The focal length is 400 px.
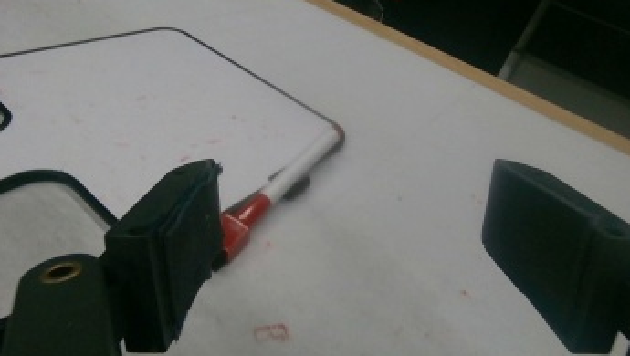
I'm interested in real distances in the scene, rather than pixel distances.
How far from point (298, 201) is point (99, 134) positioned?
0.12 m

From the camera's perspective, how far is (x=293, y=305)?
0.18 meters

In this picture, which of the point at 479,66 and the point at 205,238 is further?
the point at 479,66

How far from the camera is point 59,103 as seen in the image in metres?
0.24

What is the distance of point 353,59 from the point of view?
1.279 ft

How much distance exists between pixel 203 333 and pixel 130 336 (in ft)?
0.32

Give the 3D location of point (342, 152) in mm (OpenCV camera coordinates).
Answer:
(19, -17, 269)

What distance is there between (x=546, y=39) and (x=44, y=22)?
157.7cm

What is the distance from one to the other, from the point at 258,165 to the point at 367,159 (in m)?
0.08

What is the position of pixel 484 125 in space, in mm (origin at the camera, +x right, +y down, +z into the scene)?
(148, -46, 343)

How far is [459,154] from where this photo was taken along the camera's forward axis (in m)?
0.30

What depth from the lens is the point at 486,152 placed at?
0.31m

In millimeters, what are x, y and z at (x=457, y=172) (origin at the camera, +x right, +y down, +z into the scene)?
(101, -4, 281)

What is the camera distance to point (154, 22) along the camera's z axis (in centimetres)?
36.1

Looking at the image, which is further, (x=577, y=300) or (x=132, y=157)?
(x=132, y=157)

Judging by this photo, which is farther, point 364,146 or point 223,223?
point 364,146

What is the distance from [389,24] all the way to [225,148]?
194.2 cm

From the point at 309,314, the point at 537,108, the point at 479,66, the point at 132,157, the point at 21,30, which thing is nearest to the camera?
the point at 309,314

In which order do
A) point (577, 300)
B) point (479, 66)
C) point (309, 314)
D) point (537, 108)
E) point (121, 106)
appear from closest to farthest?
1. point (577, 300)
2. point (309, 314)
3. point (121, 106)
4. point (537, 108)
5. point (479, 66)

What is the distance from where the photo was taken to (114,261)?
0.221ft

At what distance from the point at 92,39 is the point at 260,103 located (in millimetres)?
152

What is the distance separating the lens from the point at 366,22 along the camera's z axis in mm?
537

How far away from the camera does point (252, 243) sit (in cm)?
19.8
